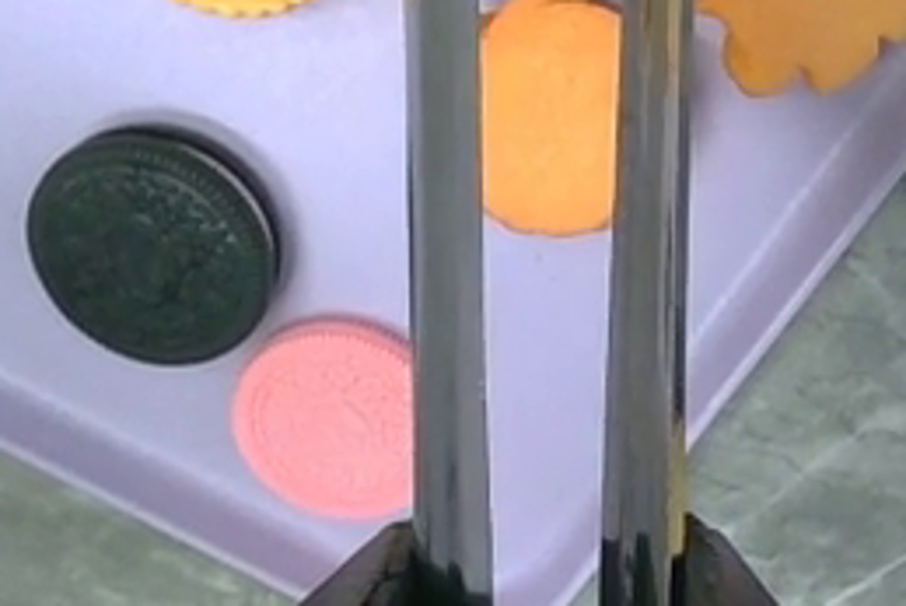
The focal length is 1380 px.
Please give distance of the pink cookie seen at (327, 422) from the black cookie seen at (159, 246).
About 0.048 metres.

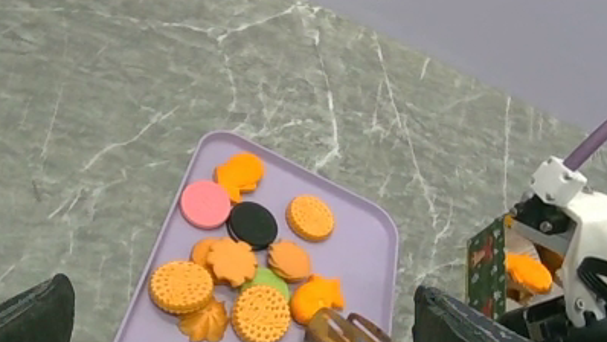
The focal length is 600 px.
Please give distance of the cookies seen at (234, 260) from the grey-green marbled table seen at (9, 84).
About 0.247 metres.

